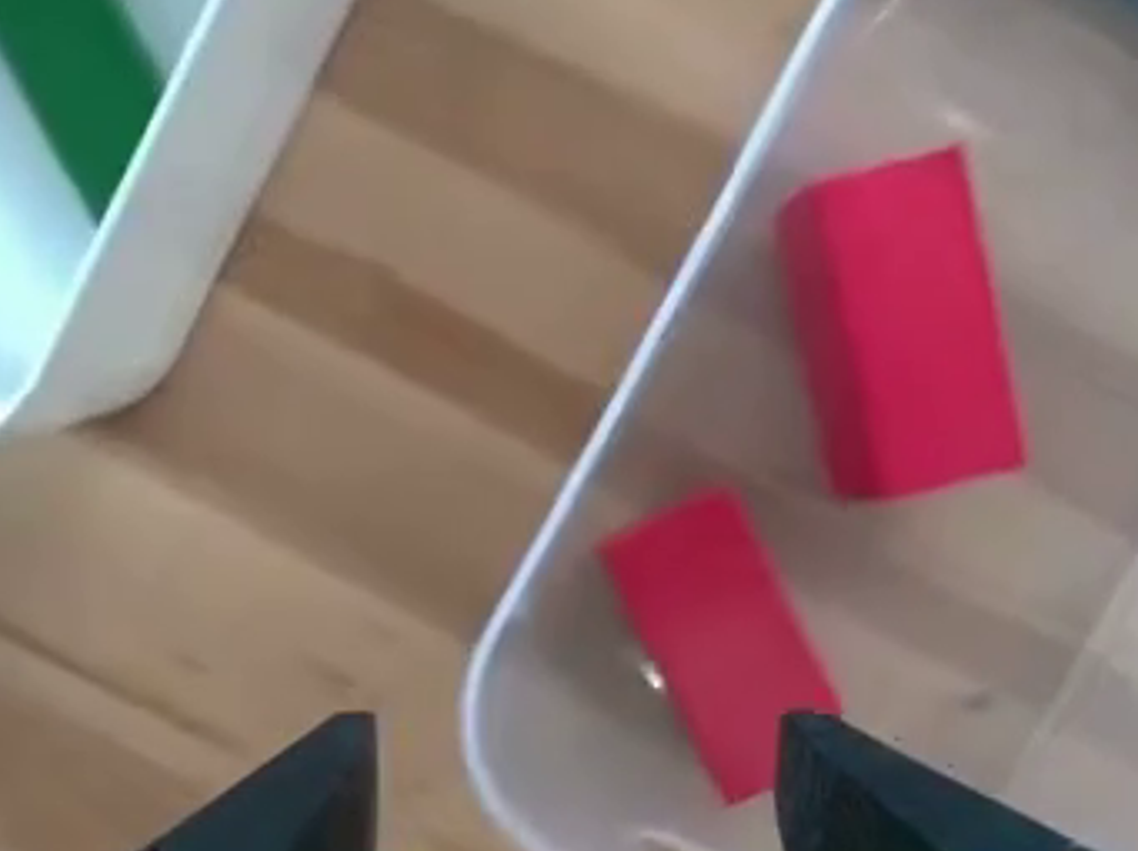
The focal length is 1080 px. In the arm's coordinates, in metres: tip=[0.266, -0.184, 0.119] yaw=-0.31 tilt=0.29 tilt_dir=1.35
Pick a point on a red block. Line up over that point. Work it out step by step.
Red block: pixel (879, 228)
Spot straight below the gripper: (551, 613)
Gap right in the picture: about 0.058 m
Gap up in the picture: about 0.075 m
Picture right, in the arm's axes = (cos(yaw), sin(yaw)) = (cos(-0.31), sin(-0.31)) = (0.952, -0.305)
Picture up, in the arm's axes = (-sin(yaw), cos(yaw)) = (0.305, 0.952)
Move = gap right * picture right + gap up * picture up = 0.058 * (0.952, -0.305) + 0.075 * (0.305, 0.952) = (0.078, 0.054) m
Goal = tip + move = (0.266, -0.184) + (0.078, 0.054) = (0.344, -0.130) m
Length of the move = sqrt(0.078^2 + 0.054^2) = 0.095 m
Lined up before moving (within 0.02 m)? 0.095 >= 0.02, so no
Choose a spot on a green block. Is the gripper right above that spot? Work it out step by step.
Green block: pixel (61, 81)
Spot straight below the gripper: (551, 613)
Gap right in the picture: about -0.098 m
Gap up in the picture: about 0.106 m
Picture right, in the arm's axes = (cos(yaw), sin(yaw)) = (cos(-0.31), sin(-0.31)) = (0.952, -0.305)
Picture up, in the arm's axes = (-sin(yaw), cos(yaw)) = (0.305, 0.952)
Move = gap right * picture right + gap up * picture up = -0.098 * (0.952, -0.305) + 0.106 * (0.305, 0.952) = (-0.061, 0.131) m
Goal = tip + move = (0.266, -0.184) + (-0.061, 0.131) = (0.205, -0.053) m
Length of the move = sqrt((-0.061)^2 + 0.131^2) = 0.145 m
Lined up (within 0.02 m)? 0.145 >= 0.02, so no
